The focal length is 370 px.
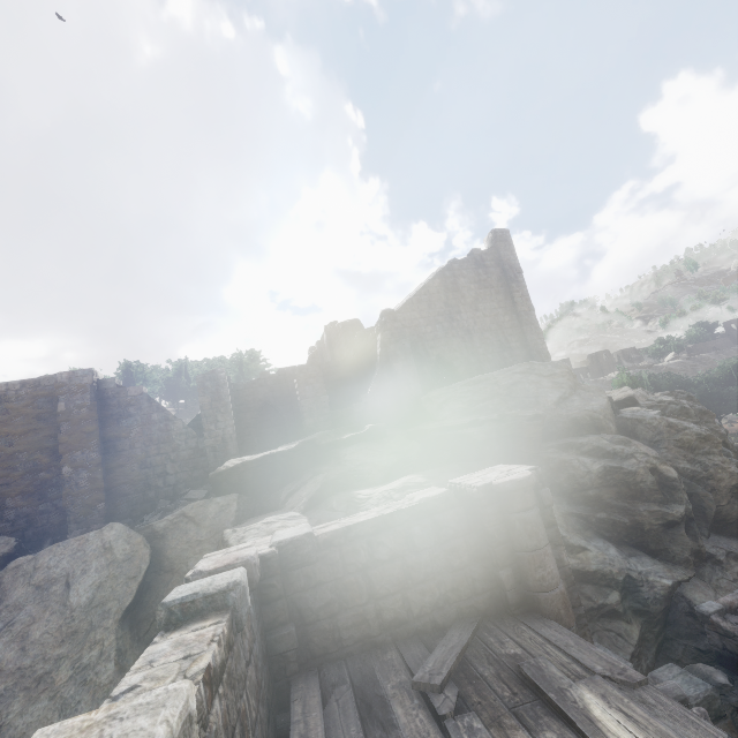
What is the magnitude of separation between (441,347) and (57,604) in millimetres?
19162

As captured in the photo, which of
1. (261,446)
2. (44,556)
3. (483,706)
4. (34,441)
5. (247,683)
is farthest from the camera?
(261,446)

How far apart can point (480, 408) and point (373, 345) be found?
933 cm

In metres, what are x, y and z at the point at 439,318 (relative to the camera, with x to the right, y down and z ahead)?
(4.32, -3.05, 22.45)

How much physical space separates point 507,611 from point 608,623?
17.5ft

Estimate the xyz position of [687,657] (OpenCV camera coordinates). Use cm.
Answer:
(837, 758, 969)

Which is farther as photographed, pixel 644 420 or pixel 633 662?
pixel 644 420

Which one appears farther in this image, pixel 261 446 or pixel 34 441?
pixel 261 446

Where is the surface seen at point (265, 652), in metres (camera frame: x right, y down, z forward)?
(-1.39, 3.82, 4.98)

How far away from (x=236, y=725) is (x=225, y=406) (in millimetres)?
15544

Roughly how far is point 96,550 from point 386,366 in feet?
47.2

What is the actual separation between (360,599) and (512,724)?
8.34ft

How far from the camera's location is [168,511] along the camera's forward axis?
46.5 ft

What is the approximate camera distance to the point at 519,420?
13.7 meters

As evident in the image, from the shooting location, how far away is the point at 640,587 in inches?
388

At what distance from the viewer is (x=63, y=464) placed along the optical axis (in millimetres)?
15102

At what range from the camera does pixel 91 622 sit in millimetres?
10008

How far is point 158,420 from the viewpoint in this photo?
16.8m

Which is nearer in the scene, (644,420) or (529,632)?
(529,632)

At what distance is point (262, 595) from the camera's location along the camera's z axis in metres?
5.34

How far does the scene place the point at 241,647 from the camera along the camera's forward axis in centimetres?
368

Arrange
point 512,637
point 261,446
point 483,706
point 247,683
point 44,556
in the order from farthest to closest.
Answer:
point 261,446 → point 44,556 → point 512,637 → point 483,706 → point 247,683

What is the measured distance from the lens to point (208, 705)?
2.45m
